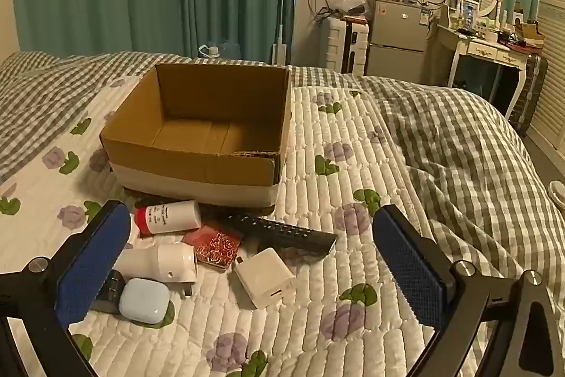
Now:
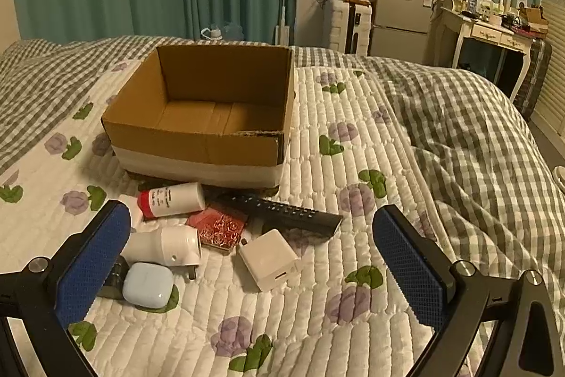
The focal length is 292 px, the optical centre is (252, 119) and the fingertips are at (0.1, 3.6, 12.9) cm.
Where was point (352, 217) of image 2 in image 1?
[347, 236]
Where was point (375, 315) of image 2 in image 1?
[369, 332]
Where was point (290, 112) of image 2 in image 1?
[287, 132]
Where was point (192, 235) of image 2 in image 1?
[188, 252]
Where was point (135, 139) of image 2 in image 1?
[133, 156]
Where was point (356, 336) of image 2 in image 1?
[350, 352]
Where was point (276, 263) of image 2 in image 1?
[272, 281]
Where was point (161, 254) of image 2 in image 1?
[157, 271]
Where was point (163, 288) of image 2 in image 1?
[159, 304]
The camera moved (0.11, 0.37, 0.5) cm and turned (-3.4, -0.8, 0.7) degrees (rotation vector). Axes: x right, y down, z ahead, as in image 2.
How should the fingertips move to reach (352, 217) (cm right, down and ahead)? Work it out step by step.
In image 1: (347, 236)
Lens distortion: too large to triangulate
Depth by eye: about 31.0 cm
Right of the camera: about 11.5 cm
Down from the camera: about 11.2 cm
From the fingertips = (right, down, depth) - fingertips = (11.5, 11.2, 31.0) - (0.1, 3.6, 12.9) = (11.4, 7.6, 18.1) cm
Between the fingers? no
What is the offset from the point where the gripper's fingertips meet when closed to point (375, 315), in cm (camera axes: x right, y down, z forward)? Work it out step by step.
In image 1: (369, 332)
Lens distortion: too large to triangulate
Depth by eye: about 17.4 cm
Right of the camera: about 9.5 cm
Down from the camera: about 15.2 cm
From the fingertips = (right, down, depth) - fingertips = (9.5, 15.2, 17.4) - (0.1, 3.6, 12.9) = (9.4, 11.6, 4.5) cm
Between the fingers? no
